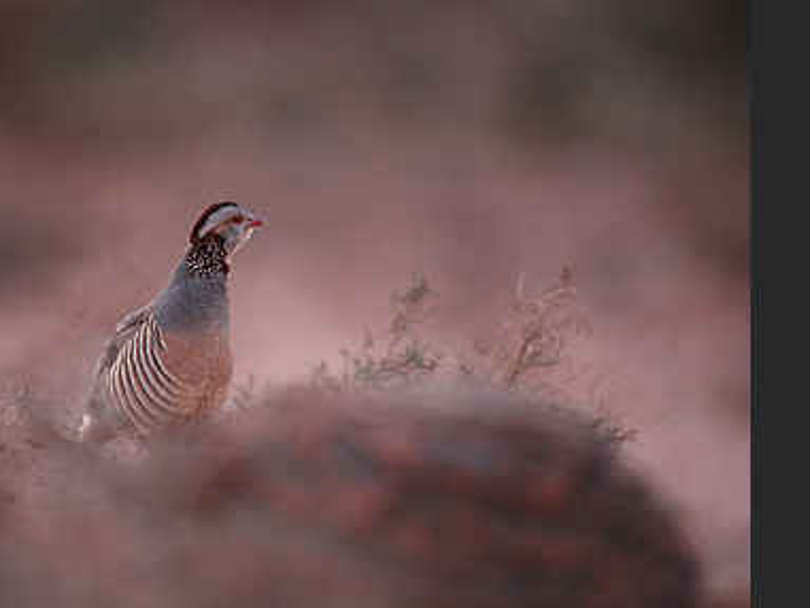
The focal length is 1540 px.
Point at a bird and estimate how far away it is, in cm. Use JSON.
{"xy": [173, 341], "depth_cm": 139.3}
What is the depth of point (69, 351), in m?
1.482
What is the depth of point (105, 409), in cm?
139.7
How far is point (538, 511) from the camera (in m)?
0.973
